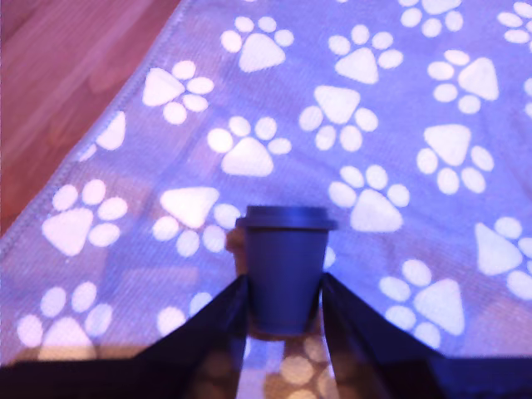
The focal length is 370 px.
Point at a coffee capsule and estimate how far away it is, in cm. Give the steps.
Location: (285, 266)
Edge pixels: (287, 206), (287, 335)
Size in pixels = 335 − 206 = 129 px
Real size ≈ 4.1 cm
Distance = focal length × real size ÷ size in pixels = 370 × 4.1 ÷ 129 = 11.8 cm
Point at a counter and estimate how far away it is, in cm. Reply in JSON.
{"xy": [57, 76], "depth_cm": 17.5}
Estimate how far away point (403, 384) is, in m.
0.062
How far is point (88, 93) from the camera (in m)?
0.172
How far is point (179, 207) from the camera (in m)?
0.151
